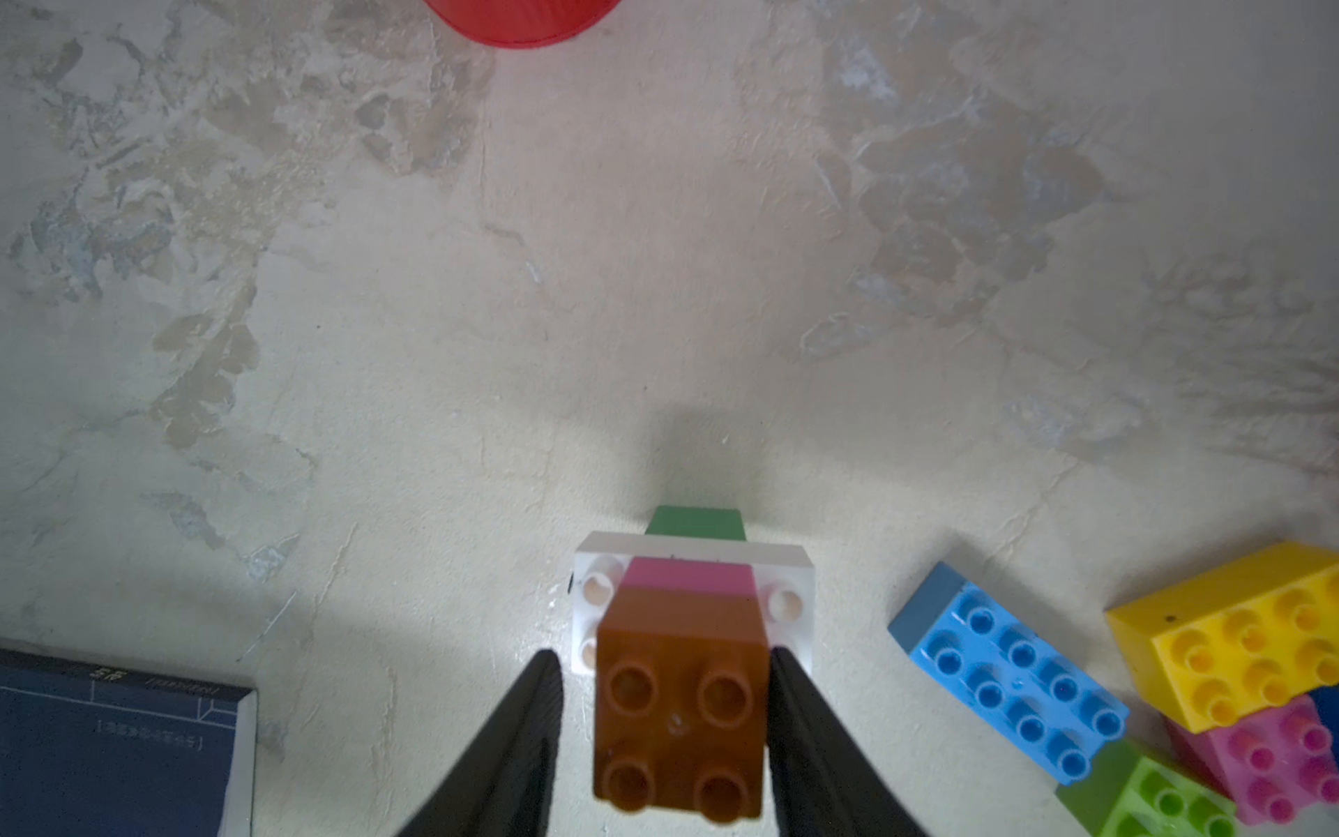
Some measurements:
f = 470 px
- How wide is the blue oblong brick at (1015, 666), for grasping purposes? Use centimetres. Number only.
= 3
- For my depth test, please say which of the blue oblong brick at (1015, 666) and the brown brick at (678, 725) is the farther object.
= blue oblong brick
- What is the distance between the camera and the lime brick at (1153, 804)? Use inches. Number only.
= 6
